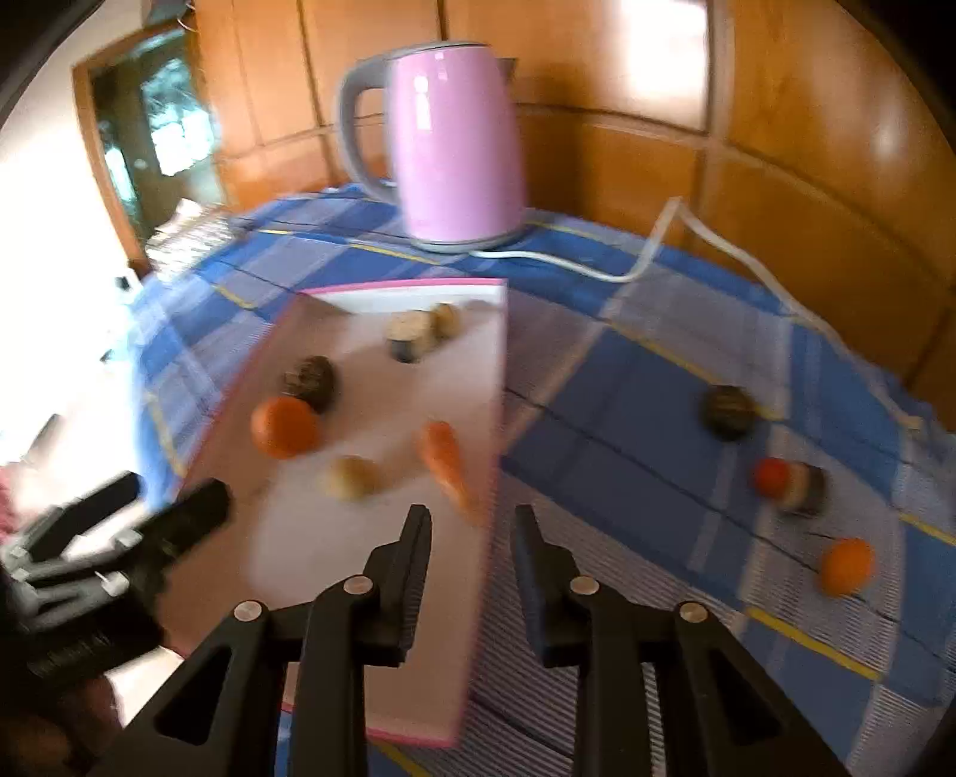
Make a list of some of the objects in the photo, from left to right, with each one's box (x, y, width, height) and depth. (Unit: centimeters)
- white tray: [160, 279, 345, 467]; 17.4 cm
- orange ball: [250, 395, 70, 64]; 18.7 cm
- dark brown round object: [284, 356, 54, 58]; 22.1 cm
- beige round object: [323, 455, 58, 46]; 18.5 cm
- pink electric kettle: [338, 41, 187, 212]; 27.7 cm
- orange carrot: [418, 421, 55, 98]; 18.6 cm
- beige round object: [430, 303, 32, 36]; 25.8 cm
- dark brown round object: [700, 386, 57, 56]; 19.5 cm
- orange oval object: [753, 457, 37, 42]; 16.7 cm

